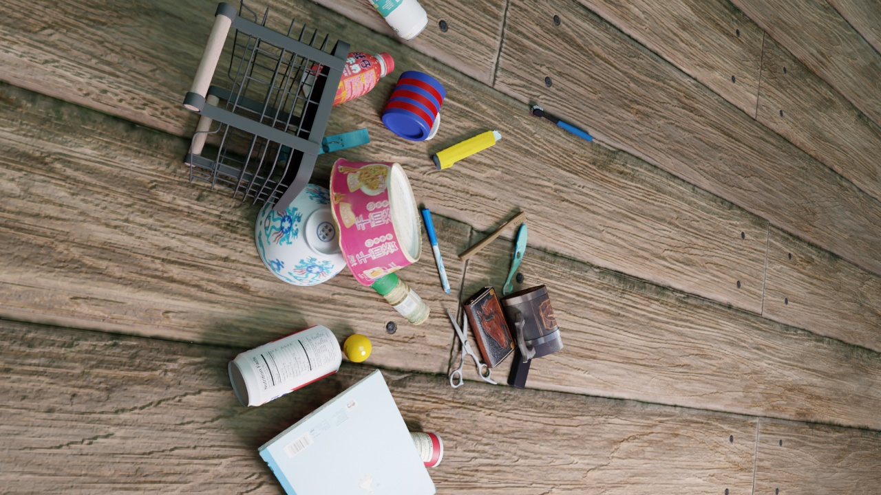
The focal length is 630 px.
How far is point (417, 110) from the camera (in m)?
0.93
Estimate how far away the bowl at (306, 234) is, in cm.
85.4
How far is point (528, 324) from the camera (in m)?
1.02
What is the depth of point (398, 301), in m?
0.93
